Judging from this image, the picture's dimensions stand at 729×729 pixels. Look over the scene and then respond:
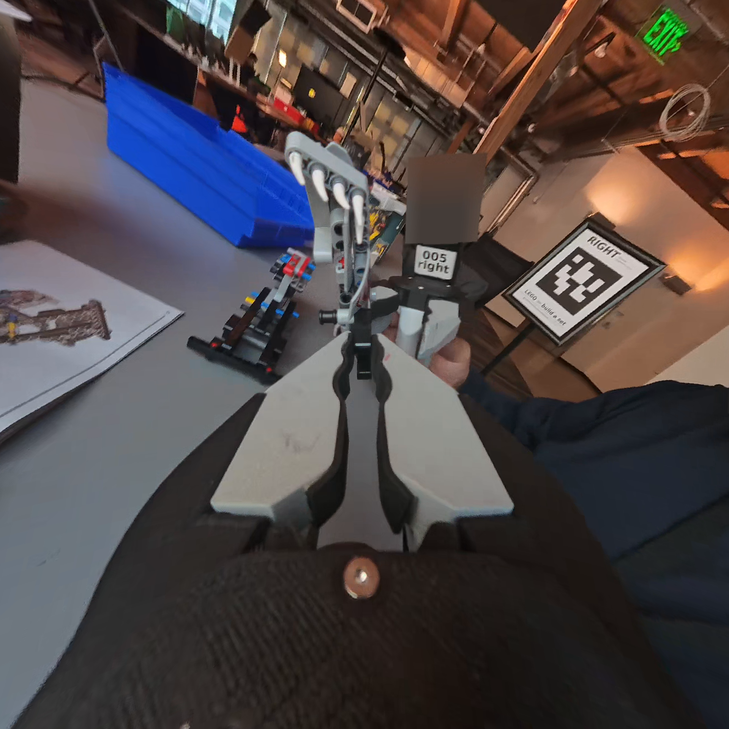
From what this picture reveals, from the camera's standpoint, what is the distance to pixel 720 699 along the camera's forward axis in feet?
0.521

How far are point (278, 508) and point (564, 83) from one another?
251.17 inches

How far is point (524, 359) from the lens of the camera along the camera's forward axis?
14.670 feet

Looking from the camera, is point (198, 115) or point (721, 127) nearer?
point (198, 115)

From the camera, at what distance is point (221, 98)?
9.883 feet

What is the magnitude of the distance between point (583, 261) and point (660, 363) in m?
4.995

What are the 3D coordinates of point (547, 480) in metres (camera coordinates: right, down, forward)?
(0.042, 0.026, 0.069)

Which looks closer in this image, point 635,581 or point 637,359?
point 635,581

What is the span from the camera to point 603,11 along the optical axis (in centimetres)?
272.0

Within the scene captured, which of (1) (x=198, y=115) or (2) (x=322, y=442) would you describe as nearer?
(2) (x=322, y=442)

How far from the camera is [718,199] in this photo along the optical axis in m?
4.214

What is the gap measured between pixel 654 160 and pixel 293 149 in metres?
6.391

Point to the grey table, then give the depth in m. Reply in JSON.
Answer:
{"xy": [119, 426], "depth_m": 0.186}

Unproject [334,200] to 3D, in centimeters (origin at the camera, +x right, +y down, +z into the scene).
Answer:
(-1.1, -6.2, 11.6)

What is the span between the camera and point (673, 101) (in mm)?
2864

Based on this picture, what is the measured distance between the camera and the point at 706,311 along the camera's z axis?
13.819ft

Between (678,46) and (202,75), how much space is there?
162.62 inches

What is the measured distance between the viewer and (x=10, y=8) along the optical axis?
0.197 meters
